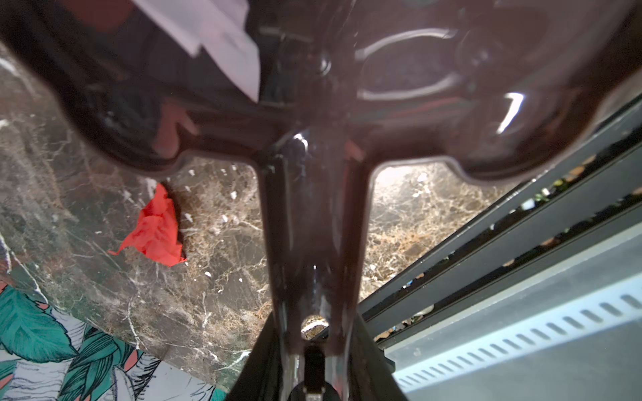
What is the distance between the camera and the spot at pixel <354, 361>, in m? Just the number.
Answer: 0.061
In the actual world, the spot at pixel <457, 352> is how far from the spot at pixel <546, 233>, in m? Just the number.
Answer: 0.134
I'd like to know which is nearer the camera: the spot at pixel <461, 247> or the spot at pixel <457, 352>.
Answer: spot at pixel <461, 247>
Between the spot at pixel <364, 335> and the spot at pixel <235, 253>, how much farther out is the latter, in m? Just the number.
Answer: 0.139
